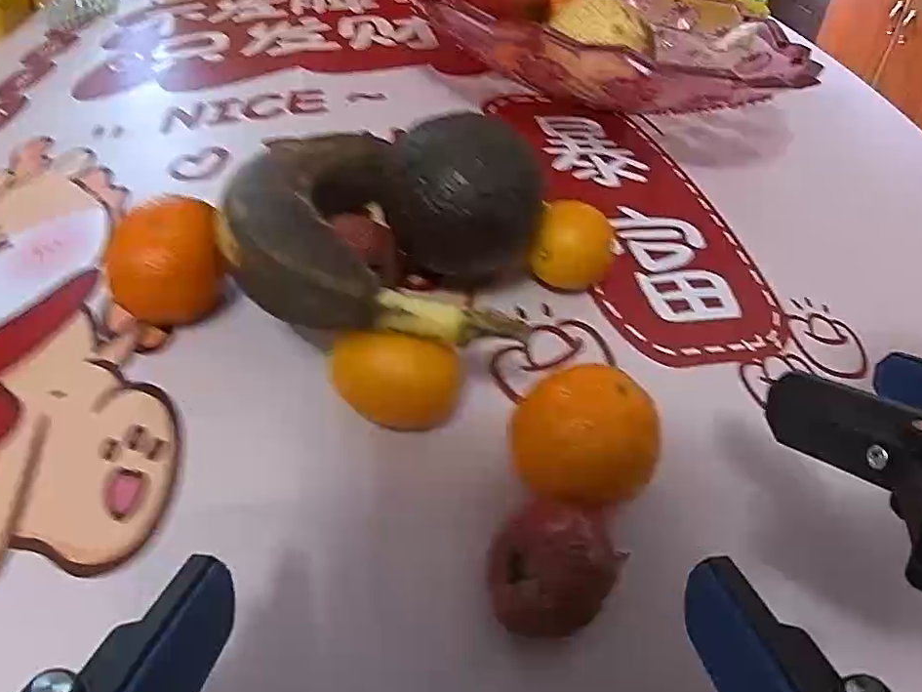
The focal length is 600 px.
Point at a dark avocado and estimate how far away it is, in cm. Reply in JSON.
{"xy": [463, 198], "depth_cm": 17.5}
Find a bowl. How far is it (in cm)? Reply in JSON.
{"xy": [718, 53], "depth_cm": 34.2}
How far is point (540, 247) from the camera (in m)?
0.203
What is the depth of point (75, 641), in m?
0.128
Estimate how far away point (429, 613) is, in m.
0.146
